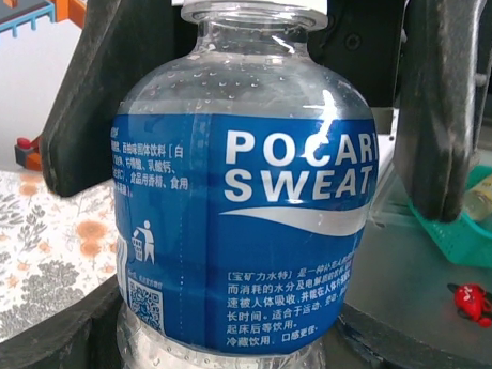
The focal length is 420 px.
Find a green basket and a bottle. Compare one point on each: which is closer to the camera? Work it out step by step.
Green basket: pixel (463, 241), depth ≈ 75.0 cm
Bottle: pixel (246, 148), depth ≈ 7.4 cm
Compare the depths: 7.4 < 75.0
Answer: bottle
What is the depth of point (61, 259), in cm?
61.2
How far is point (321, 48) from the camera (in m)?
0.15
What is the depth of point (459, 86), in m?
0.07
